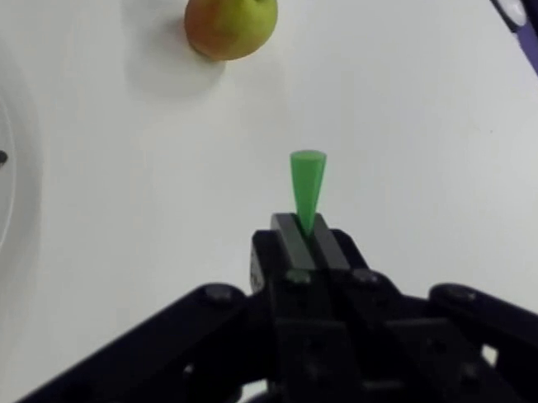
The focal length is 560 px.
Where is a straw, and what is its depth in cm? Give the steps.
Position in the image: (307, 178)
Edge pixels: (308, 150), (308, 234)
Size in the image = 234 − 150 = 84 px
True size ≈ 2.3 cm
Distance = focal length × true size / size in the image = 560 × 2.3 / 84 = 15.3 cm
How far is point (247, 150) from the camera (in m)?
0.444
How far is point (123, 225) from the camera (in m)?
0.358
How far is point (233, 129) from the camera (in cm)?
44.4
